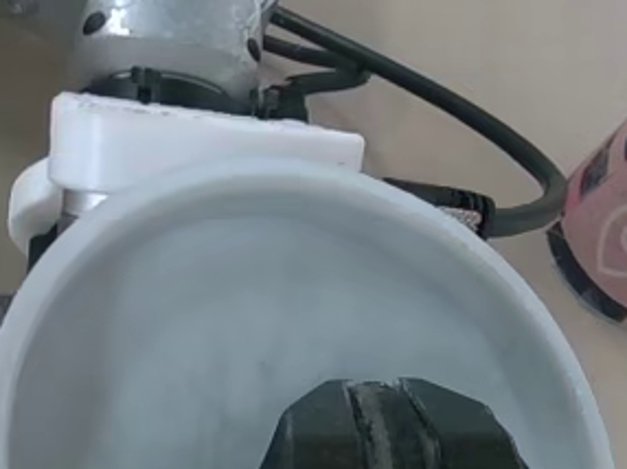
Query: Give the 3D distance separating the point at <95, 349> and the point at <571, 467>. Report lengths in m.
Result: They're about 0.059 m apart.
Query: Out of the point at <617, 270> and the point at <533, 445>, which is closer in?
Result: That would be the point at <533, 445>.
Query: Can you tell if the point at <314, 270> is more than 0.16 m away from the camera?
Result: no
